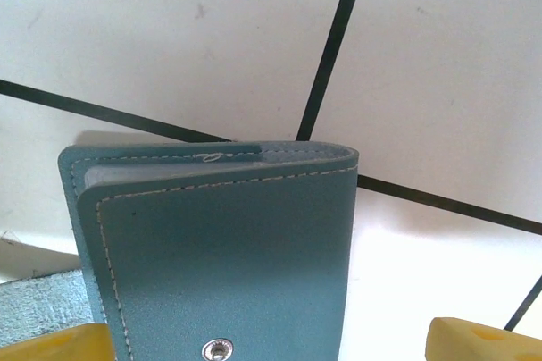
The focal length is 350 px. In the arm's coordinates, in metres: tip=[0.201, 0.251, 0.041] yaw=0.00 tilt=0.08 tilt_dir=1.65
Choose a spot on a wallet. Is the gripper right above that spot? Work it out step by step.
Wallet: at (214, 244)
Spot straight below the gripper: (268, 321)
Error right in the picture ≈ -0.013 m
Error up in the picture ≈ 0.026 m
Picture right, in the arm's axes = (cos(yaw), sin(yaw)) = (cos(0.00), sin(0.00)) = (1.000, 0.000)
Picture up, in the arm's axes = (-sin(yaw), cos(yaw)) = (0.000, 1.000)
Move = error right · picture right + error up · picture up = -0.013 · (1.000, 0.000) + 0.026 · (0.000, 1.000) = (-0.013, 0.026) m
New position = tip + move = (0.201, 0.251) + (-0.013, 0.026) = (0.188, 0.277) m
Length of the move = √((-0.013)² + 0.026²) = 0.029 m
Lined up (within 0.02 m)? 0.029 ≥ 0.02, so no
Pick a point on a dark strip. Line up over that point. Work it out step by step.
Dark strip: at (339, 32)
Spot straight below the gripper: (268, 321)
Error right in the picture ≈ 0.020 m
Error up in the picture ≈ 0.074 m
Picture right, in the arm's axes = (cos(yaw), sin(yaw)) = (cos(0.00), sin(0.00)) = (1.000, 0.000)
Picture up, in the arm's axes = (-sin(yaw), cos(yaw)) = (0.000, 1.000)
Move = error right · picture right + error up · picture up = 0.020 · (1.000, 0.000) + 0.074 · (0.000, 1.000) = (0.020, 0.074) m
New position = tip + move = (0.201, 0.251) + (0.020, 0.074) = (0.221, 0.325) m
Length of the move = √(0.020² + 0.074²) = 0.077 m
Lined up to begin with (within 0.02 m)? 0.077 ≥ 0.02, so no
